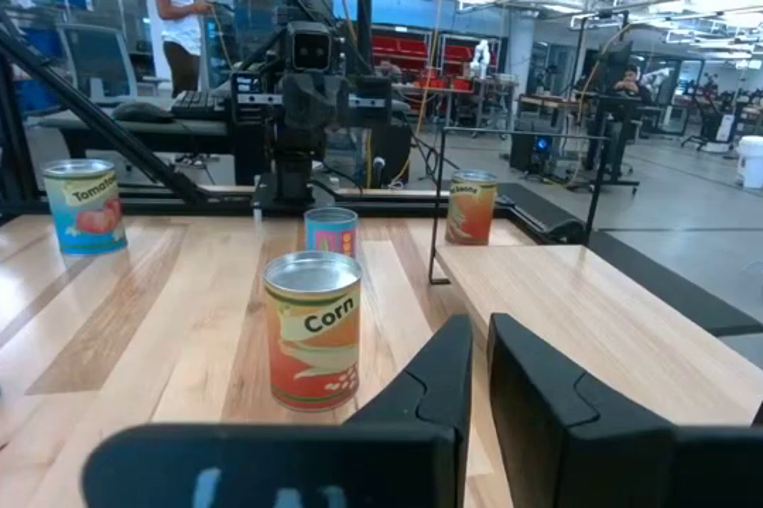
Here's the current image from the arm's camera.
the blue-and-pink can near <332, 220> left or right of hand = left
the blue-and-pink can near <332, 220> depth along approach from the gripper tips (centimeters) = 32.3
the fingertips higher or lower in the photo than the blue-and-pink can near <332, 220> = lower
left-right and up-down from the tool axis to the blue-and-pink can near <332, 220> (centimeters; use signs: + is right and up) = (-11.0, -6.5)
